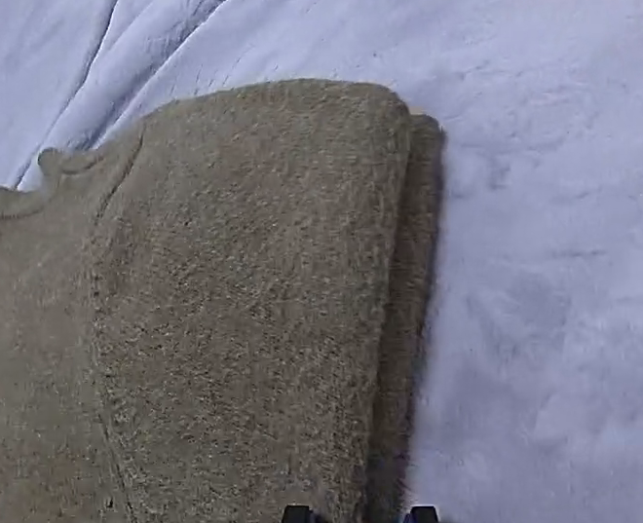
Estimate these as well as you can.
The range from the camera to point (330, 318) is 132 mm.
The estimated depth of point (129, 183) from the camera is 192 mm.
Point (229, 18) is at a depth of 288 mm.
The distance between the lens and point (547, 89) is 160 mm.
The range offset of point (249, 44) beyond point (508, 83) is 99 mm.
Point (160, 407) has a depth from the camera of 143 mm.
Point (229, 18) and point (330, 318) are 214 mm apart.
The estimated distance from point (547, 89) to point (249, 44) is 154 mm.
